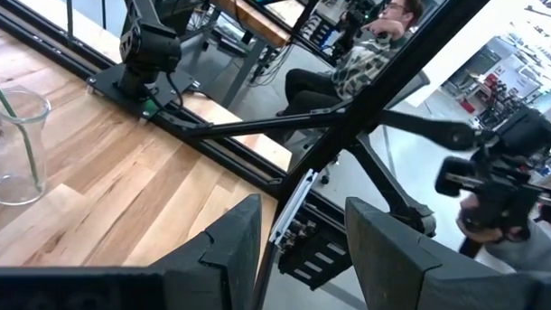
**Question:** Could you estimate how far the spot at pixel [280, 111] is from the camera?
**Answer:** The camera sees the spot at pixel [280, 111] at a depth of 103.1 inches.

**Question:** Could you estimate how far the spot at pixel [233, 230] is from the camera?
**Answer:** The camera sees the spot at pixel [233, 230] at a depth of 3.0 inches.

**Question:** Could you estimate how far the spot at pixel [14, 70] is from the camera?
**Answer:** The camera sees the spot at pixel [14, 70] at a depth of 19.1 inches.

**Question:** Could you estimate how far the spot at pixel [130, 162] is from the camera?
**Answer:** The camera sees the spot at pixel [130, 162] at a depth of 19.1 inches.

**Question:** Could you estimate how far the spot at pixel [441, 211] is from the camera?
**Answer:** The camera sees the spot at pixel [441, 211] at a depth of 123.9 inches.

